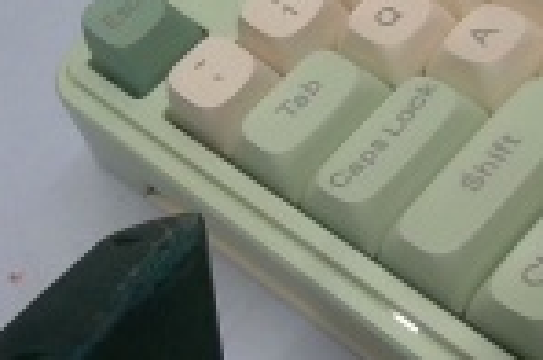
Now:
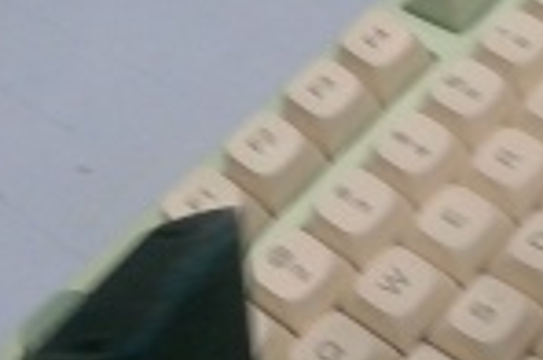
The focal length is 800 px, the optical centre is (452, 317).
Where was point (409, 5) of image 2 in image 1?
out of view
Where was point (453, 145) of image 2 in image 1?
out of view
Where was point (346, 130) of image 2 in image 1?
out of view
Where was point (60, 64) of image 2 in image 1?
out of view
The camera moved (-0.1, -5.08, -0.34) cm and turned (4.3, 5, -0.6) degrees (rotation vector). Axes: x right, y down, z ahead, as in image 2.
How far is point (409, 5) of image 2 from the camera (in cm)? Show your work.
In image 1: out of view, so can't triangulate
Estimated depth ≈ 20.2 cm
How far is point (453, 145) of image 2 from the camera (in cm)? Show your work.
In image 1: out of view, so can't triangulate
Estimated depth ≈ 17.2 cm
